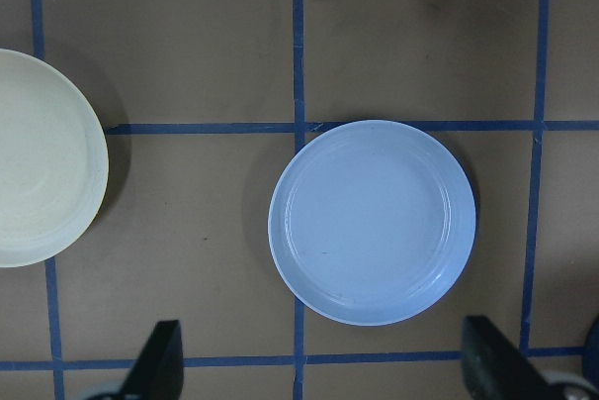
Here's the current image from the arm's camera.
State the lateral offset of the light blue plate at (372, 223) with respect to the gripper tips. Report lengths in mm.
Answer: 75 mm right
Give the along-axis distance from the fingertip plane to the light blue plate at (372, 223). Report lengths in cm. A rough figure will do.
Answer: approximately 30 cm
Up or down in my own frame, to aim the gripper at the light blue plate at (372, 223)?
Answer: down
